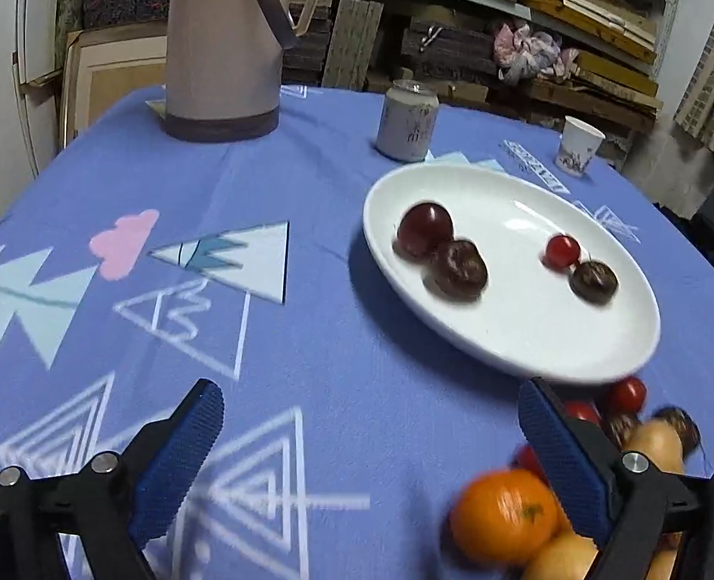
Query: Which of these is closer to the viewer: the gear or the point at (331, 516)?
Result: I can't answer that: there isn't a gear in the photo.
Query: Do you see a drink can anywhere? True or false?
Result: True.
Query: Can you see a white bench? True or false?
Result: False.
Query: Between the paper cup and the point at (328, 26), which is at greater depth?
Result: The point at (328, 26).
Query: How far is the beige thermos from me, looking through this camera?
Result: 31.0cm.
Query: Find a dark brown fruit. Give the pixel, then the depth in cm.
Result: (594, 279), 27.4cm
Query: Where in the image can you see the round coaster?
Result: The camera can't see the round coaster from here.
